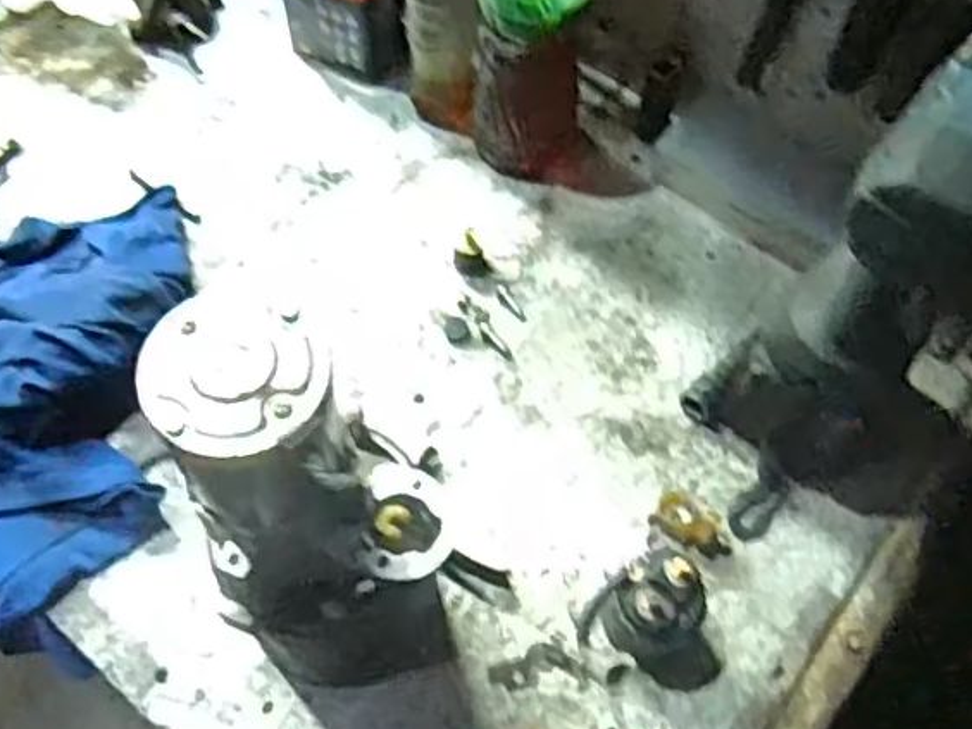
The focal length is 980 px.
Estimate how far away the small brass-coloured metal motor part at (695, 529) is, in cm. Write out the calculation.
Endpoints: (656, 504), (731, 549)
Actual size ≈ 5.4 cm
Size in the image = √((731 − 656)² + (549 − 504)²) = 87 px
Depth = focal length × actual size / size in the image = 980 × 5.4 / 87 = 60.8 cm
